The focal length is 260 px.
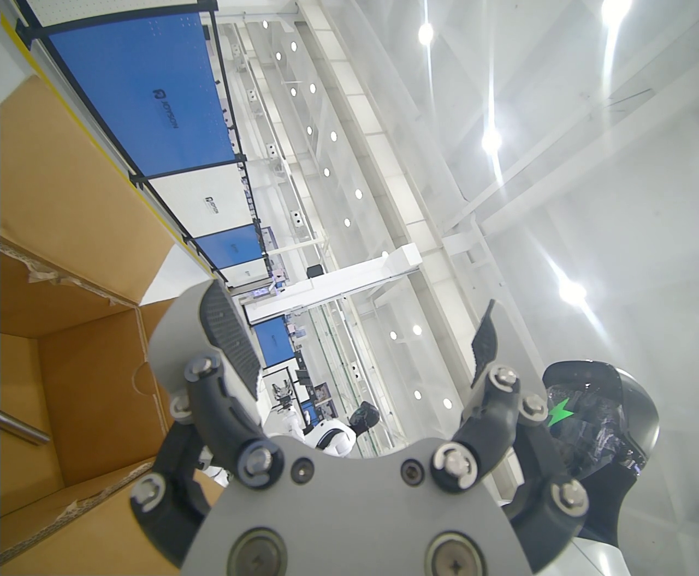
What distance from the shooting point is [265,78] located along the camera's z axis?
23.115 feet

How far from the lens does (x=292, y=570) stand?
4.6 cm

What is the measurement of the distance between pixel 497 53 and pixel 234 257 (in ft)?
16.440

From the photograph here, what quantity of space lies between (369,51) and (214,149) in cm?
461.2

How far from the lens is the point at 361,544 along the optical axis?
0.050m

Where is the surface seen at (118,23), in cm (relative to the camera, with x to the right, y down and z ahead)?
(-144.1, -159.8, 135.9)

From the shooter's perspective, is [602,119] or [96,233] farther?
[602,119]

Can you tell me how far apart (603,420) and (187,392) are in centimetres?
54.8

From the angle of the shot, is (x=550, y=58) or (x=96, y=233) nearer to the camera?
(x=96, y=233)

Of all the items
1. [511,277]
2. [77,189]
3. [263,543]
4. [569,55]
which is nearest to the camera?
[263,543]

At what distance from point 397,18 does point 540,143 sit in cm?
352.6

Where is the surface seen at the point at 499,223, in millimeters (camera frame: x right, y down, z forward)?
(2338, -1046, 4237)

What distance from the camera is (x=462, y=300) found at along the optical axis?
17.012ft

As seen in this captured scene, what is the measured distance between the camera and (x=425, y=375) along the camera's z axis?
6086 mm

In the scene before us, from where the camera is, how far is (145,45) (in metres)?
1.537

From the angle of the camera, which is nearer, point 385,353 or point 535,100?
point 535,100

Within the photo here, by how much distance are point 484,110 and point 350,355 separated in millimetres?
6310

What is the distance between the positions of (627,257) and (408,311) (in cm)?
396.3

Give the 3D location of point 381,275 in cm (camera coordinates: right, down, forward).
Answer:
(56.2, -27.9, 579.9)

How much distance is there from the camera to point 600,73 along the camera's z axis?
8.214 ft

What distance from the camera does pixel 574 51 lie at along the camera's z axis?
8.552 feet

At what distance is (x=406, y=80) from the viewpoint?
473.4cm

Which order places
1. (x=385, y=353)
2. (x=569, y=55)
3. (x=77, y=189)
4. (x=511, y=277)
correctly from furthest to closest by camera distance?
1. (x=385, y=353)
2. (x=511, y=277)
3. (x=569, y=55)
4. (x=77, y=189)
